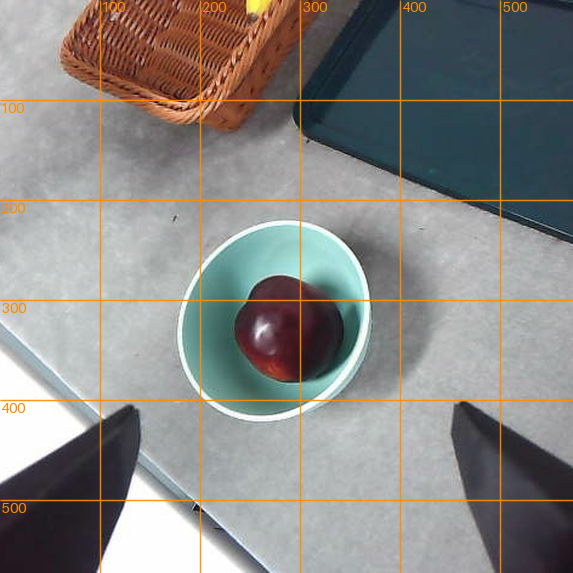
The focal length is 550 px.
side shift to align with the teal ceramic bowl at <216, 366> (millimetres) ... left by 49
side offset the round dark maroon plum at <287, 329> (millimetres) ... left by 6
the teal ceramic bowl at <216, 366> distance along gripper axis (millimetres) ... 191
